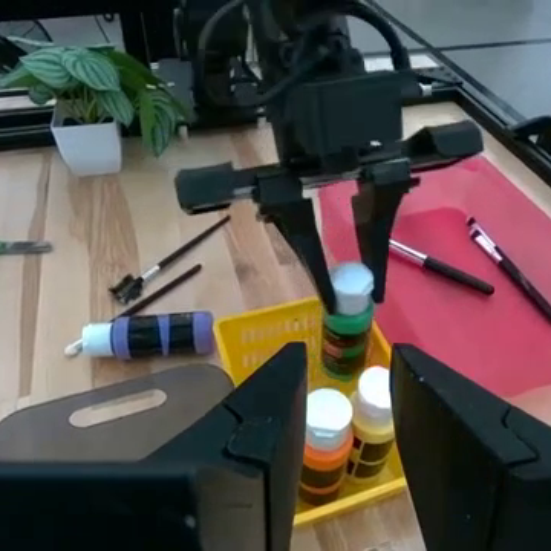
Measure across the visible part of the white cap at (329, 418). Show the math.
Real size ≈ 3.2 cm
Endpoints: (329, 389), (329, 450)
Size in pixels = 450 - 389 = 61 px
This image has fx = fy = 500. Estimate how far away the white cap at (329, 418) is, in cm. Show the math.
Distance = focal length · real size / size in pixels = 500 · 3.2 / 61 = 26.2 cm
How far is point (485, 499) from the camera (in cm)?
6.2
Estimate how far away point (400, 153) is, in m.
0.296
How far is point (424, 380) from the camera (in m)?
0.083
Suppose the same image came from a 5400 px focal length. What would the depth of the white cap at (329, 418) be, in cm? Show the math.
Distance = focal length · real size / size in pixels = 5400 · 3.2 / 61 = 283.3 cm
